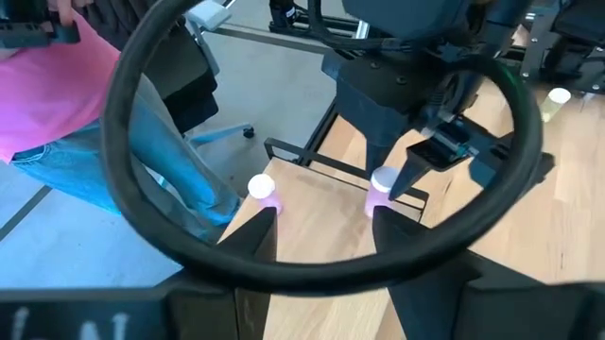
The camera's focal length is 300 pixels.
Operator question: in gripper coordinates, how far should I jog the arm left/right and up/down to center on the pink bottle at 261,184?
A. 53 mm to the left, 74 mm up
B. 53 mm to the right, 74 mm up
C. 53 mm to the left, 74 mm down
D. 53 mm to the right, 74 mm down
C
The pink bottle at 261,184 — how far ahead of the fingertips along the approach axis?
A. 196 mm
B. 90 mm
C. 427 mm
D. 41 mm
A
